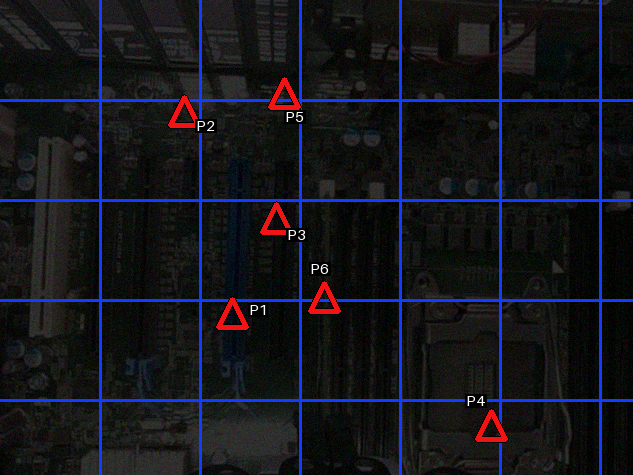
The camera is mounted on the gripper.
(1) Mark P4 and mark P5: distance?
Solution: Around 185 millimeters
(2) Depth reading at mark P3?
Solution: Around 215 millimeters
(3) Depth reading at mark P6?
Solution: Around 213 millimeters
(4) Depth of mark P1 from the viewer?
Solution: Around 206 millimeters
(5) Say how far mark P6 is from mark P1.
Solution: Around 42 millimeters
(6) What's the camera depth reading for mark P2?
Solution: Around 218 millimeters
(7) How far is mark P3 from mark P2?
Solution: Around 66 millimeters
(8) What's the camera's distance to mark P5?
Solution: Around 223 millimeters
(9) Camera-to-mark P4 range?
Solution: Around 216 millimeters
